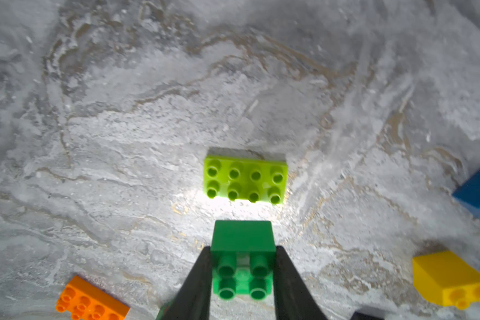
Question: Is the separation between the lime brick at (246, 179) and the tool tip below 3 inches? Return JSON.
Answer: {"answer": true}

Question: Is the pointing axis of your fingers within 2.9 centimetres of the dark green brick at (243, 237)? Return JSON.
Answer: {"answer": true}

